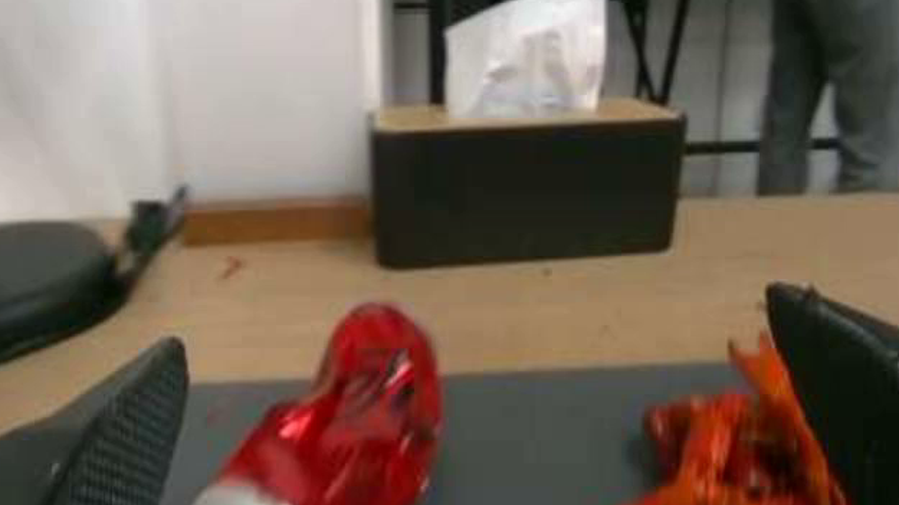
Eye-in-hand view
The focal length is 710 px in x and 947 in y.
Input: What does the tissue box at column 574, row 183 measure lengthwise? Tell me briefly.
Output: Best guess, 0.225 metres.
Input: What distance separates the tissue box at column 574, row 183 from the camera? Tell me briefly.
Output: That's 0.511 metres.
